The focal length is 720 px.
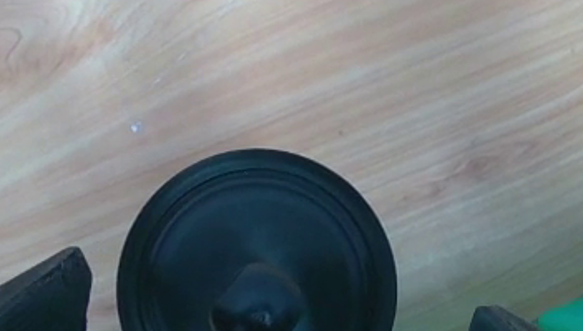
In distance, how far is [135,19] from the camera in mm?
267

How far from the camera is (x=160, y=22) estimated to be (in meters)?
0.267

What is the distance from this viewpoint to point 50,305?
0.128 meters

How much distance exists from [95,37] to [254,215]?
142 mm

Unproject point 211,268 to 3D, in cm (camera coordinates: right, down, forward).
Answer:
(-1.7, 2.2, 15.2)

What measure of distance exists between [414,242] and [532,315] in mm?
52

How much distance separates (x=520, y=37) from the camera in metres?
0.272

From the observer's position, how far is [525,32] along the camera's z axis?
0.895 feet

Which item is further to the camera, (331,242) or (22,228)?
(22,228)

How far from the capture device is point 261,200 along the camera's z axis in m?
0.153

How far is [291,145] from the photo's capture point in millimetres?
266

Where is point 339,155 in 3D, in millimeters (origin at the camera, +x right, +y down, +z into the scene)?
(17, -3, 266)

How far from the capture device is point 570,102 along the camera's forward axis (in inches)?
10.68

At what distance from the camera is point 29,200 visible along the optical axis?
260mm

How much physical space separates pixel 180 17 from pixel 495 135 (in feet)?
0.408

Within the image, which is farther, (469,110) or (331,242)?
(469,110)

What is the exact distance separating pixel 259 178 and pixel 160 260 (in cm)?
2.8

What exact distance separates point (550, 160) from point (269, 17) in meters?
0.117

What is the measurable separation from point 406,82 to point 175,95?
0.280 ft

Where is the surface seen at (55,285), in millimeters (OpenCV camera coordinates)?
(-45, 23, 133)
